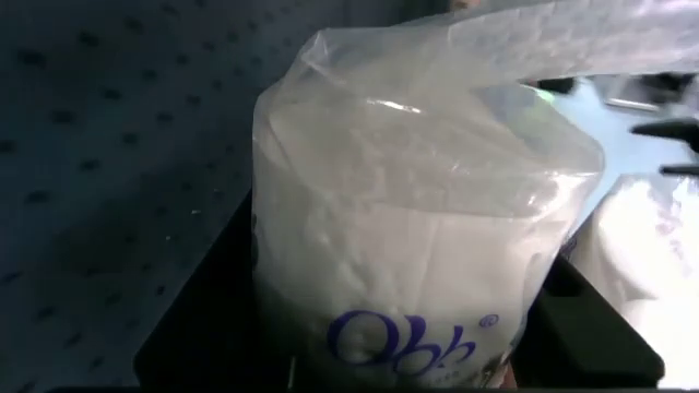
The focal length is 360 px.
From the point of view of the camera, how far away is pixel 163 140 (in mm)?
207

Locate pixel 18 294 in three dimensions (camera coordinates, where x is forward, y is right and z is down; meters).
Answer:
(0.155, -0.144, 0.041)

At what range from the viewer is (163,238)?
22.3 centimetres

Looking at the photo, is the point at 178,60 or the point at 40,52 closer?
the point at 40,52

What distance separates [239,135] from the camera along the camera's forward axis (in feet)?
0.87

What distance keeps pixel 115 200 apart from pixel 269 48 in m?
0.15

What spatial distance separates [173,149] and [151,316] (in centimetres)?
10.9

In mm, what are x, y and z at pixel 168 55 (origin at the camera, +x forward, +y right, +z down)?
(195, -98, -79)

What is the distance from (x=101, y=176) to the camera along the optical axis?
178 millimetres

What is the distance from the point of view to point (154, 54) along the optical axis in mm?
187

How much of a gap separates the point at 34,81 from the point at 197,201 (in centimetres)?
11.2

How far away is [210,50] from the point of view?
21.9 centimetres

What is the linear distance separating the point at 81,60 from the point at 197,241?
0.13 meters

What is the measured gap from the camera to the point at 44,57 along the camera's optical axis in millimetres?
146

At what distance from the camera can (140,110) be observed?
0.619 ft

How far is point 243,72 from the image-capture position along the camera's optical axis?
0.25 metres

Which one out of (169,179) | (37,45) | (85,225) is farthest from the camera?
(169,179)

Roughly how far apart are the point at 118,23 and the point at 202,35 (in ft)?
0.17

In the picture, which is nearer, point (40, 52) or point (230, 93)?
point (40, 52)

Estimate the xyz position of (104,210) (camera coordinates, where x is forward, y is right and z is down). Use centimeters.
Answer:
(18.3, -12.6, 0.5)

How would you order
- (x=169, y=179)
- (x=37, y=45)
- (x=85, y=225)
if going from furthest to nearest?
(x=169, y=179), (x=85, y=225), (x=37, y=45)

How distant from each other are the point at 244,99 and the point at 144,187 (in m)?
0.10

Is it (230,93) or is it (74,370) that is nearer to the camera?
(74,370)
